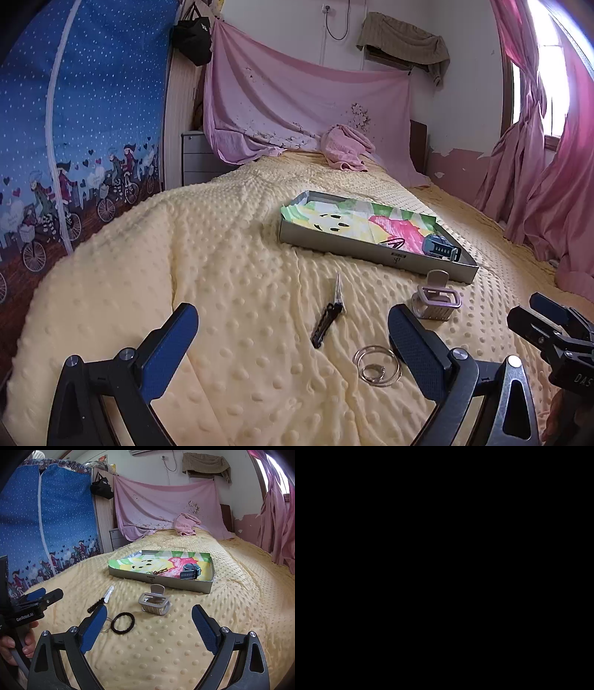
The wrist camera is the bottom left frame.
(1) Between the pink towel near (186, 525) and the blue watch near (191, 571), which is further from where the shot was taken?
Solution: the pink towel
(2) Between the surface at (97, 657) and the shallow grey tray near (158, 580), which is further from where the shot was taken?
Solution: the shallow grey tray near (158, 580)
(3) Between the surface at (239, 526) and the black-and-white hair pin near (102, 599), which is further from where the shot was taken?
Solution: the surface at (239, 526)
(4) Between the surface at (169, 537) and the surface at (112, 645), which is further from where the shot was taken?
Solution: the surface at (169, 537)
